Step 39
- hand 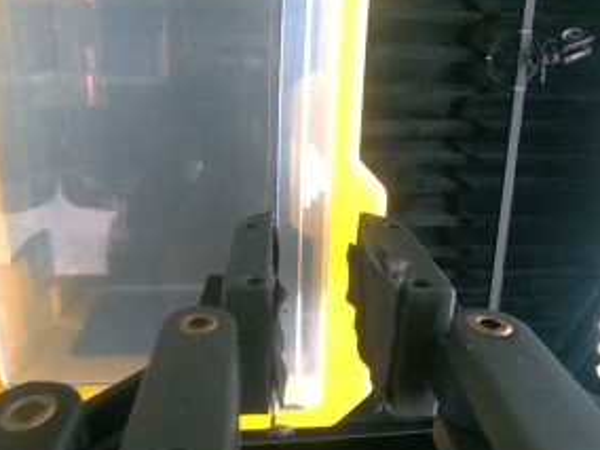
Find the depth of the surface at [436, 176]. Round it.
2.1 m
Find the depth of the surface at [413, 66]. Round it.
2.0 m
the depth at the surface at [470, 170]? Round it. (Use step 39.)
2.1 m
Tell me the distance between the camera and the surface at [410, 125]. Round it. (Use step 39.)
2.0 m
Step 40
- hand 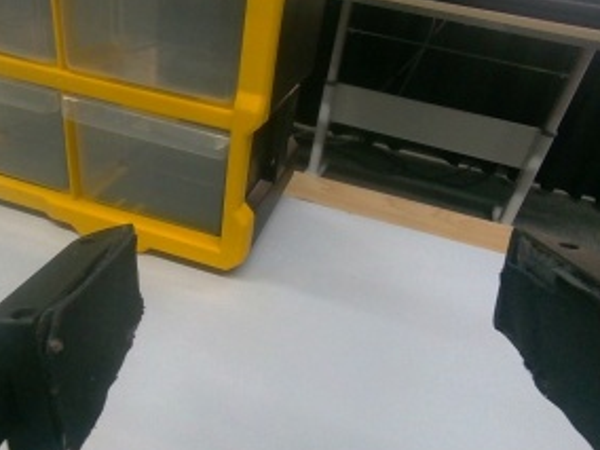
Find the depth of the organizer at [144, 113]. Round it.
0.3 m
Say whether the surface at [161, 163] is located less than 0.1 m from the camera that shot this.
No
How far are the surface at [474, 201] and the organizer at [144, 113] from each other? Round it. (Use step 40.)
1.8 m
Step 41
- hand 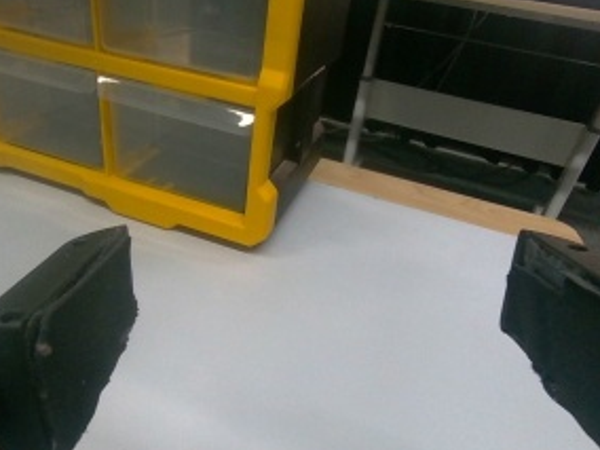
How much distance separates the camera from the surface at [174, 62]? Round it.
0.3 m
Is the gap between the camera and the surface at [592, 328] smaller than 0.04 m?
No
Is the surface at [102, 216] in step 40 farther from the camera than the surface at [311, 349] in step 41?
Yes
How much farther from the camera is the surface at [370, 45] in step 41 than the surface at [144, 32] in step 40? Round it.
1.4 m
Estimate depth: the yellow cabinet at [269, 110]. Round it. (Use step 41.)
0.3 m
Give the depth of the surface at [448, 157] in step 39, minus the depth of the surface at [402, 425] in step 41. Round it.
1.8 m
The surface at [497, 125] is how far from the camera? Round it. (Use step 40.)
1.6 m
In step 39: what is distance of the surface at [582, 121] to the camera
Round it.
2.1 m
